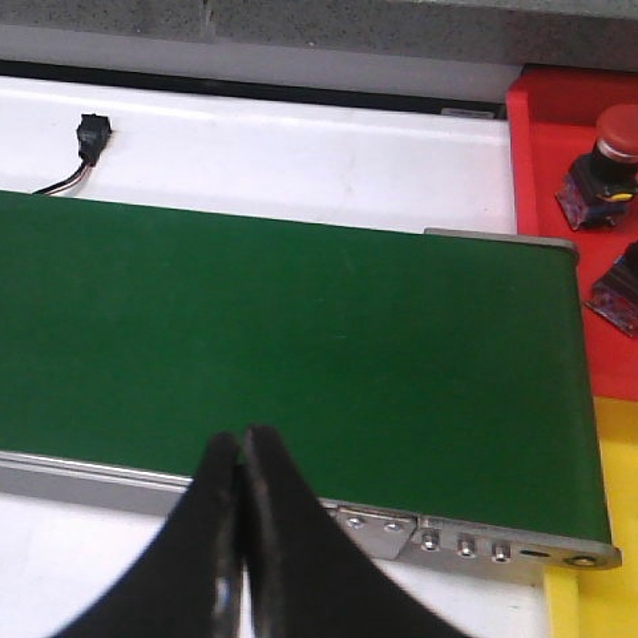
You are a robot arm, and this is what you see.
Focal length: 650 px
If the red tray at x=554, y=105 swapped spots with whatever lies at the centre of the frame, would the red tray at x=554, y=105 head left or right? Left
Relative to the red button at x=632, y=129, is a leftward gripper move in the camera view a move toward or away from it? Away from
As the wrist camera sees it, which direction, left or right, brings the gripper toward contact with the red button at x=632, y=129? Right
